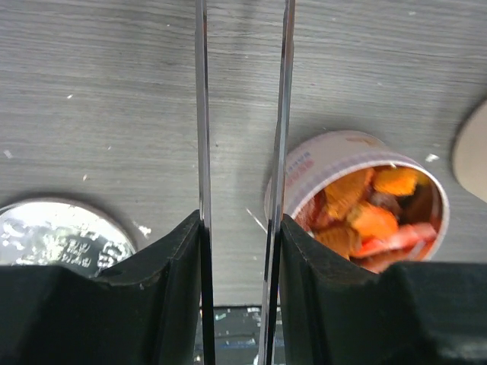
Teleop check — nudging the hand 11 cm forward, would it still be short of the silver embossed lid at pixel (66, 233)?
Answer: no
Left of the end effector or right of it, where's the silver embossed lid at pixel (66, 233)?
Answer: left
